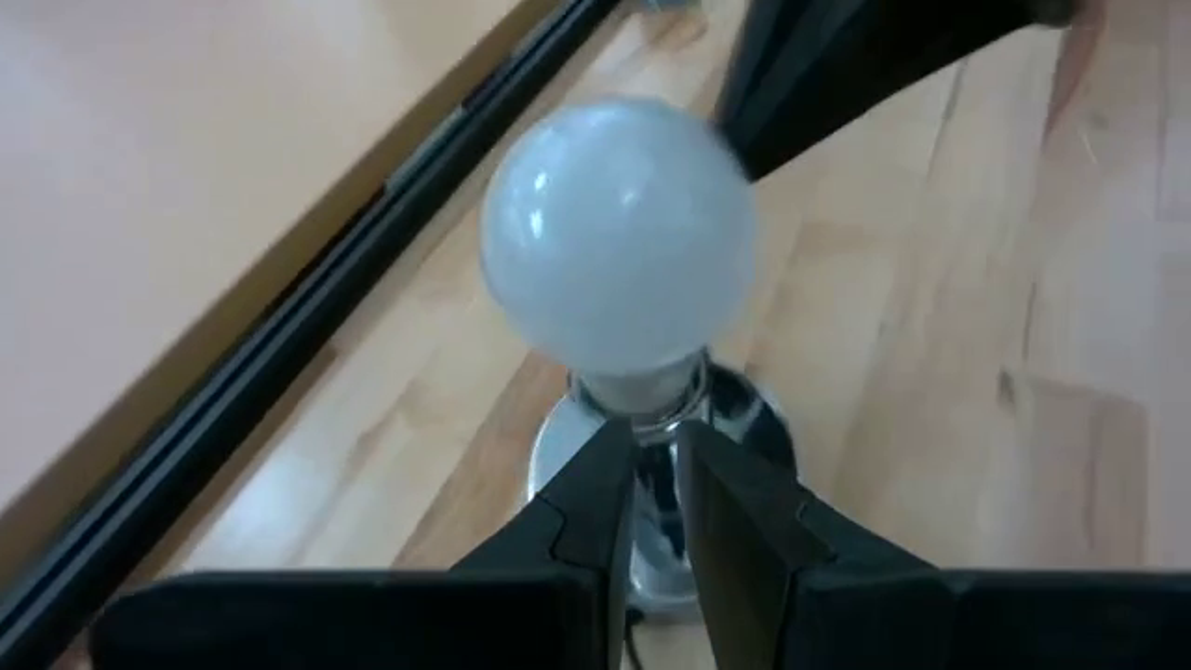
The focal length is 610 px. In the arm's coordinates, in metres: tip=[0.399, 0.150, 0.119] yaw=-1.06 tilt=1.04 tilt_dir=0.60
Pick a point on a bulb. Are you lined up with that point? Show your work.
Bulb: at (620, 235)
Spot straight below the gripper: (690, 621)
Offset right in the image ≈ -0.002 m
Offset up in the image ≈ 0.029 m
Image right, in the arm's axes = (cos(yaw), sin(yaw)) = (cos(-1.06), sin(-1.06)) = (0.489, -0.872)
Image up, in the arm's axes = (-sin(yaw), cos(yaw)) = (0.872, 0.489)
Move = offset right * image right + offset up * image up = -0.002 * (0.489, -0.872) + 0.029 * (0.872, 0.489) = (0.024, 0.016) m
Target = tip + move = (0.399, 0.150) + (0.024, 0.016) = (0.423, 0.166) m
Length of the move = sqrt(0.024^2 + 0.016^2) = 0.029 m
Lined up (within 0.02 m)? 0.029 >= 0.02, so no
